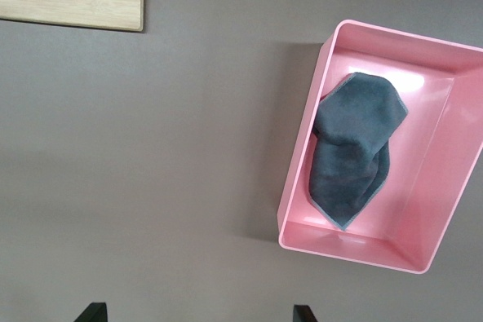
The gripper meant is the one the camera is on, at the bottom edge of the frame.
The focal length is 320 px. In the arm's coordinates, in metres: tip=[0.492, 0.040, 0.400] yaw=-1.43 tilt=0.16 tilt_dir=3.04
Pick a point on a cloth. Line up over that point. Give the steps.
Cloth: pixel (358, 116)
Spot straight below the gripper: (224, 169)
Offset right in the image ~ 0.214 m
Offset up in the image ~ 0.091 m
Image right, in the arm's axes = (cos(yaw), sin(yaw)) = (cos(-1.43), sin(-1.43)) = (0.140, -0.990)
Image up, in the arm's axes = (-sin(yaw), cos(yaw)) = (0.990, 0.140)
Move = offset right * image right + offset up * image up = 0.214 * (0.140, -0.990) + 0.091 * (0.990, 0.140) = (0.120, -0.199) m
New position = tip + move = (0.492, 0.040) + (0.120, -0.199) = (0.612, -0.159) m
Length of the move = sqrt(0.120**2 + (-0.199)**2) = 0.232 m
Lined up before the move (within 0.02 m)? 0.232 >= 0.02, so no
